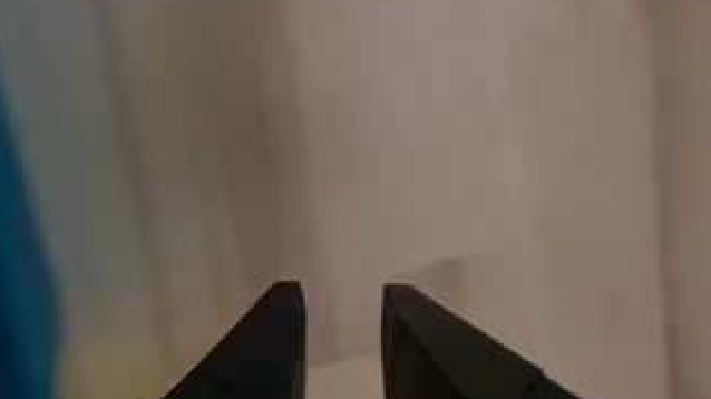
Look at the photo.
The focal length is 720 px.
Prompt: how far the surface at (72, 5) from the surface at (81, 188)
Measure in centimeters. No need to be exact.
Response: That's roughly 5 centimeters.

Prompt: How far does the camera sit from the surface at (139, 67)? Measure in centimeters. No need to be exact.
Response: It's about 20 centimeters away.

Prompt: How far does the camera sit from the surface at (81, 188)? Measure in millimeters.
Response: The camera is 203 millimeters from the surface at (81, 188).

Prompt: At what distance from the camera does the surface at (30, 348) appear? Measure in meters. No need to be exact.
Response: Close to 0.21 meters.

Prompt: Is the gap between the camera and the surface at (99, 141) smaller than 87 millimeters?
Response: No

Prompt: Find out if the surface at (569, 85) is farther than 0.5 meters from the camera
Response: No

